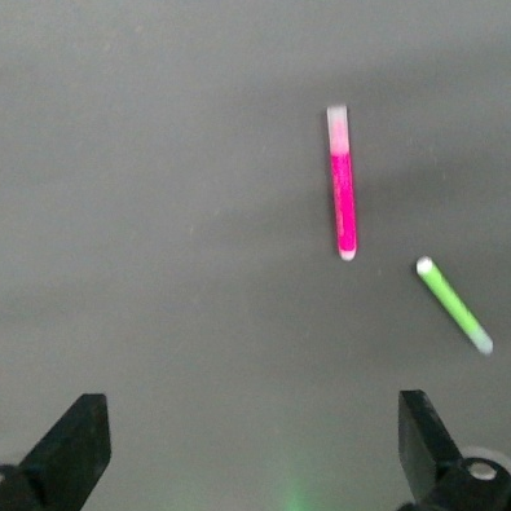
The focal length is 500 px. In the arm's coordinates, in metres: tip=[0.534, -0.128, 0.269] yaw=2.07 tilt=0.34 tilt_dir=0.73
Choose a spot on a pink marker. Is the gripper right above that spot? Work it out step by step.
Pink marker: at (337, 114)
Where the gripper would land: (247, 176)
Gap right in the picture: about 0.073 m
Gap up in the picture: about 0.050 m
Picture right, in the arm's axes = (cos(yaw), sin(yaw)) = (cos(2.07), sin(2.07)) = (-0.479, 0.878)
Picture up, in the arm's axes = (-sin(yaw), cos(yaw)) = (-0.878, -0.479)
Move = gap right * picture right + gap up * picture up = 0.073 * (-0.479, 0.878) + 0.050 * (-0.878, -0.479) = (-0.079, 0.040) m
Target = tip + move = (0.534, -0.128) + (-0.079, 0.040) = (0.455, -0.088) m
Length of the move = sqrt((-0.079)^2 + 0.040^2) = 0.089 m
Lined up (within 0.02 m)? 0.089 >= 0.02, so no
